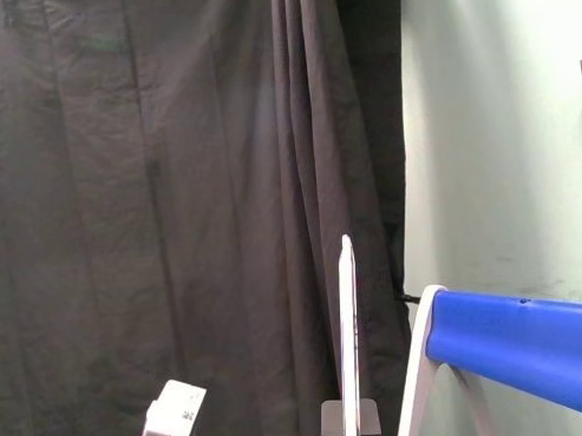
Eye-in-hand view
<question>Could you work out the distance between the spot at pixel (39, 198) and the spot at pixel (214, 304) (centimetres)? Just the number.</question>
<answer>50</answer>
<question>Measured from the camera, is the spot at pixel (39, 198) farther than the spot at pixel (537, 416)?</question>
<answer>Yes.</answer>
<question>What's the depth to the spot at pixel (143, 217) (centimetres)? Just the number.</question>
<answer>116</answer>
<question>Is the spot at pixel (460, 288) nearer the camera than the spot at pixel (547, 236), or is it the reverse?</question>
<answer>spot at pixel (547, 236)</answer>
<question>How far from the camera would you say the spot at pixel (214, 304) is (centimetres)? Just the number.</question>
<answer>115</answer>
<question>the depth at the spot at pixel (197, 1) (centimetres)? Just the number.</question>
<answer>121</answer>
